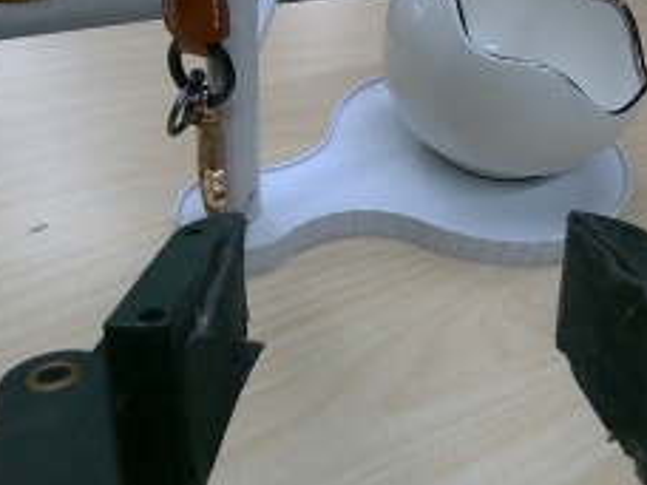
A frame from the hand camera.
does the white post sit further than 9cm away from the lens -> yes
Give a pixel on a white stand, and its distance along the optical axis in centimetres. -> (435, 194), 30.2cm
Tell me how far into the scene the point at (367, 154) sits, measured from the camera. Report lengths in centimetres. -> 32.4cm
Give the depth of the point at (251, 109) relative to the camera. Report lengths in centimetres. -> 24.0cm
